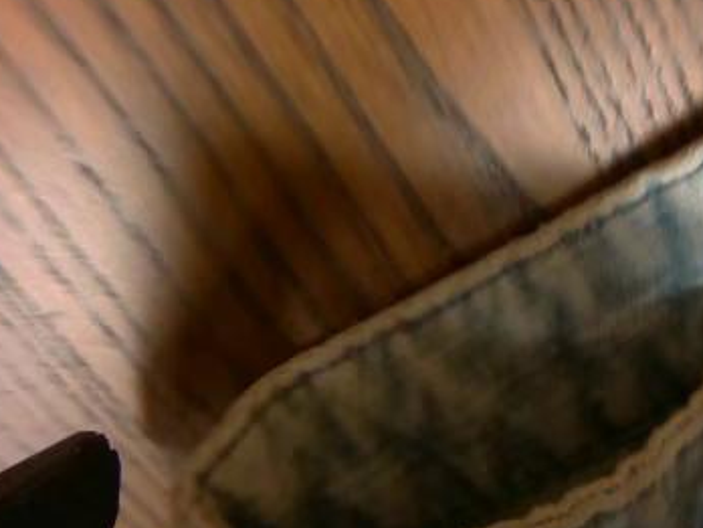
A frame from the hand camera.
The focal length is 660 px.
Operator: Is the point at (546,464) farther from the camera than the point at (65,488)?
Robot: Yes.
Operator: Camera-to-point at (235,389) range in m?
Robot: 0.107
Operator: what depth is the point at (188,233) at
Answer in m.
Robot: 0.097
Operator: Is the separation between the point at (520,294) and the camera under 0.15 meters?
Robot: Yes.
